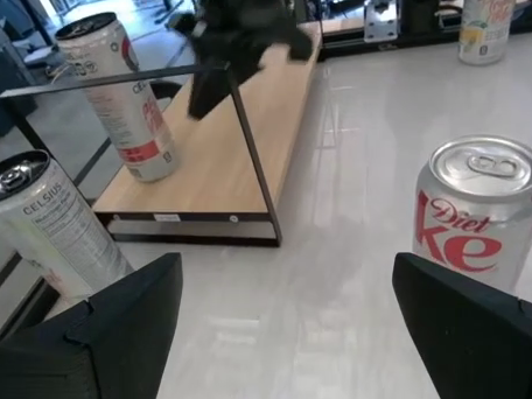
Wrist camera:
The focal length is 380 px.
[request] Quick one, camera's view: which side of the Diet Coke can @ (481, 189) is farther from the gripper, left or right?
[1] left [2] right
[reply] 2
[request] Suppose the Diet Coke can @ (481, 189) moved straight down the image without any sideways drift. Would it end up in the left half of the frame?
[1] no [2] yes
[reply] 1
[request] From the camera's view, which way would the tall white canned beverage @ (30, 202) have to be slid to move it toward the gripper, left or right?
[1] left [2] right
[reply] 2
